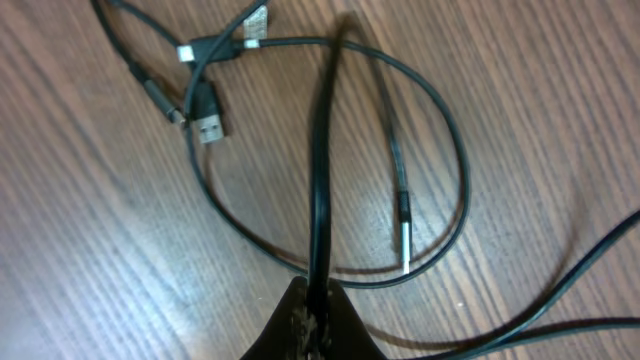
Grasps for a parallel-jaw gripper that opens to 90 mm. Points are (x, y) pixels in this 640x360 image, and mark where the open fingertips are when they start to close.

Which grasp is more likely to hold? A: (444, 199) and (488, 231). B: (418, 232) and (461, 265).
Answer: B

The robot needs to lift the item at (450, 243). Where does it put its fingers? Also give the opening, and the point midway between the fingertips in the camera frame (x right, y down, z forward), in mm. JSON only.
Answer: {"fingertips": [[423, 232], [460, 261]], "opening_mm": 27, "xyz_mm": [66, 36, 176]}

